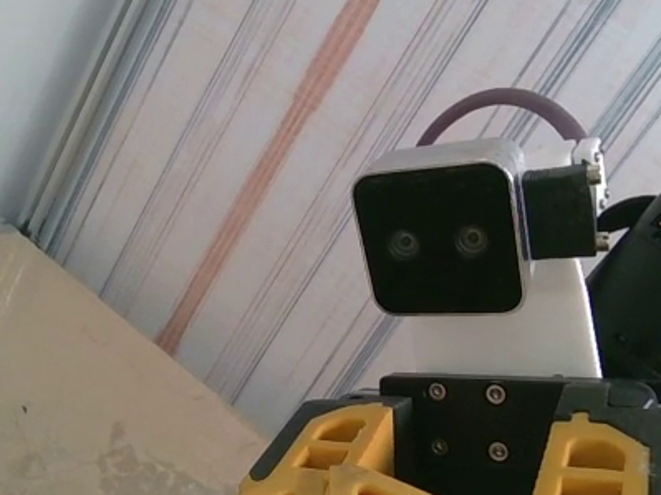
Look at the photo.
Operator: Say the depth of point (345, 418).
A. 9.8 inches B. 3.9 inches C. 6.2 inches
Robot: C.
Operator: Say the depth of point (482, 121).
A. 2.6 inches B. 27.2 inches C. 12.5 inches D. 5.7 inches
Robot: B.
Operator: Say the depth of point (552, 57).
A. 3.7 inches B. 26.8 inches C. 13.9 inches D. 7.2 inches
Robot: B.
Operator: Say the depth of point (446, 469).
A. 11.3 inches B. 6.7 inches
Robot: B.
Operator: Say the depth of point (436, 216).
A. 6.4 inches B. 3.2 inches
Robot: A.
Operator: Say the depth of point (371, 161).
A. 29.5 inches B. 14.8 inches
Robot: A.
